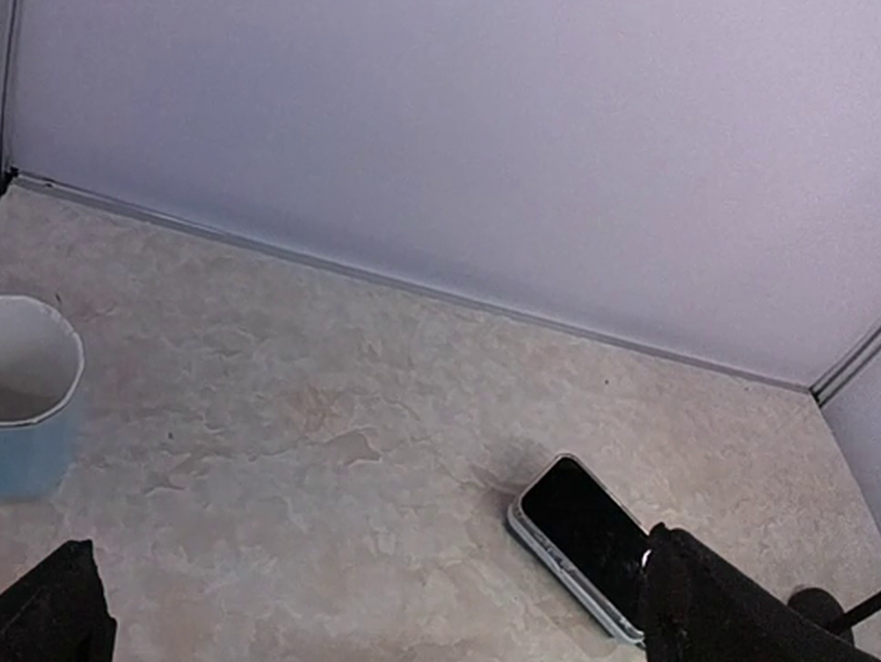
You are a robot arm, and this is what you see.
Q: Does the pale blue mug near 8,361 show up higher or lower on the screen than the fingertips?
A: higher
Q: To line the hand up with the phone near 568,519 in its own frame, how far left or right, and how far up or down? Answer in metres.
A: right 0.150 metres, down 0.274 metres
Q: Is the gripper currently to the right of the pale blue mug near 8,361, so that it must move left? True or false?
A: true
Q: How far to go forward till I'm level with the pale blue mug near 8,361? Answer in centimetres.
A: about 20.7 centimetres
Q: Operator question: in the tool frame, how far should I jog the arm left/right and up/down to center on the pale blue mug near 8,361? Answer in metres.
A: left 0.206 metres, down 0.107 metres
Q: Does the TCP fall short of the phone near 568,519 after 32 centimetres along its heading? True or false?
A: false
